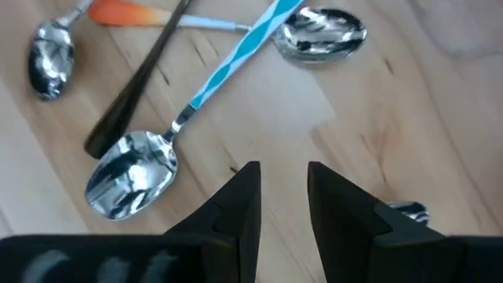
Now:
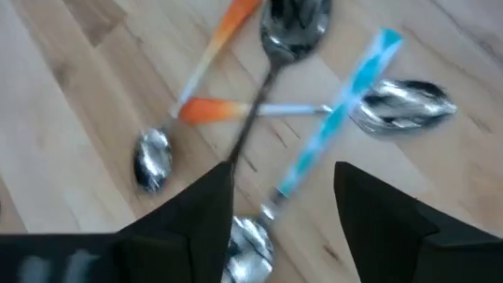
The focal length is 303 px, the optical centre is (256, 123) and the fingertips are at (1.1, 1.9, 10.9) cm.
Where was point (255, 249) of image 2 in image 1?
[157, 159]
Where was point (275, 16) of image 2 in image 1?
out of view
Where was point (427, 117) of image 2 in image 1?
[340, 43]
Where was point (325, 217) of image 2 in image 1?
[233, 135]
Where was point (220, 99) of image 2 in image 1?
[139, 3]
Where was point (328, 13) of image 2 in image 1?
out of view
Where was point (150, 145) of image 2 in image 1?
[49, 41]
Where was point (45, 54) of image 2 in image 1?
out of view
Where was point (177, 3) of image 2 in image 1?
out of view
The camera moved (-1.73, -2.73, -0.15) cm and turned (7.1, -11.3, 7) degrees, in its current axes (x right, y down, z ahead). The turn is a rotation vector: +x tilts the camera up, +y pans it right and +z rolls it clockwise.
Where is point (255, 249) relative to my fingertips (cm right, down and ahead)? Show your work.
Match in image 1: (157, 159)
Lens distortion: small
Corrected for the turn = (157, 159) rotated by (-7.1, 11.3, -7) degrees = (225, 204)
Shift in y = 204 − 249 = -45 px
Pixels from centre = 204 − 123 = 81 px
Depth = (focal length × move down − pixels from centre × move ahead) / shift = (303 × (-2.73) − 81 × (-0.15)) / (-45) = (-827.19 − (-12.15)) / (-45) = -815.04 / (-45) = 18.1 cm
Right of the camera = (x − centre x) × depth / focal length = (255 − 256) × 18.1 / 303 = -0.1 cm
Down from the camera = (y − centre y) × depth / focal length = (249 − 123) × 18.1 / 303 = 7.5 cm
Offset = (right, down, depth) − fingertips = (-0.1, 7.5, 18.1) − (1.1, 1.9, 10.9) = (-1.2, 5.6, 7.2) cm
Between the fingers? no
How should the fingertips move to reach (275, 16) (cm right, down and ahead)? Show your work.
Match in image 1: out of view, so can't triangulate
Depth ≈ 19.4 cm
Right of the camera = (x − centre x) × depth / focal length = (275 − 256) × 19.4 / 303 = 1.2 cm
Down from the camera = (y − centre y) × depth / focal length = (16 − 123) × 19.4 / 303 = -6.9 cm
Offset = (right, down, depth) − fingertips = (1.2, -6.9, 19.4) − (1.1, 1.9, 10.9) = (0.1, -8.8, 8.5) cm
Between the fingers? no
